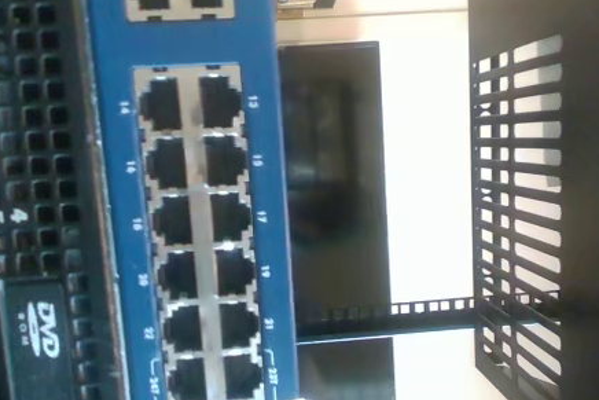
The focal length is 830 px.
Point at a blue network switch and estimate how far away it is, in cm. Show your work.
Pixel: (191, 158)
Edges: (122, 311), (290, 301)
Span in the image = √((290 − 122)² + (311 − 301)²) = 168 px
Real span ≈ 4.2 cm
Depth = focal length × real span ÷ span in the image = 830 × 4.2 ÷ 168 = 20.8 cm
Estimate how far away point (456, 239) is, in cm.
304.9
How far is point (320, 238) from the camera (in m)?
2.946
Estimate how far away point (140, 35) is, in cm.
19.9
